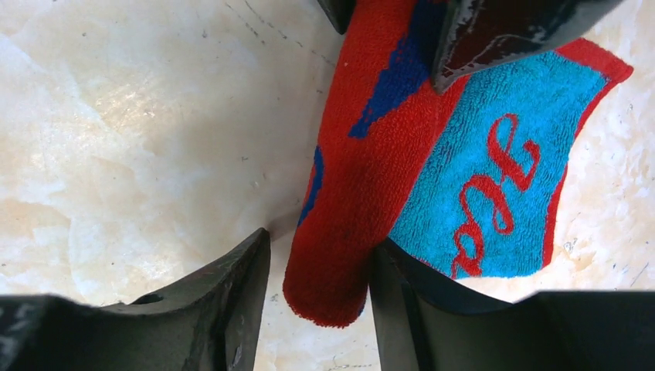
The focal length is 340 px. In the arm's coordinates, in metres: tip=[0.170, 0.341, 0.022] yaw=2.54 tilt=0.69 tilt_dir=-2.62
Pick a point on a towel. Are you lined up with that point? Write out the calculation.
Towel: pixel (410, 139)
Where the gripper would land, going straight down: (318, 233)
Error right in the picture ≈ 0.024 m
Error up in the picture ≈ 0.044 m
Picture right, in the arm's axes = (cos(yaw), sin(yaw)) = (cos(2.54), sin(2.54)) = (-0.824, 0.566)
Picture up, in the arm's axes = (-sin(yaw), cos(yaw)) = (-0.566, -0.824)
Move = error right × picture right + error up × picture up = 0.024 × (-0.824, 0.566) + 0.044 × (-0.566, -0.824) = (-0.045, -0.023) m
Goal = tip + move = (0.170, 0.341) + (-0.045, -0.023) = (0.125, 0.318) m
Distance to move = √((-0.045)² + (-0.023)²) = 0.051 m
Lined up (within 0.02 m)? 0.051 ≥ 0.02, so no
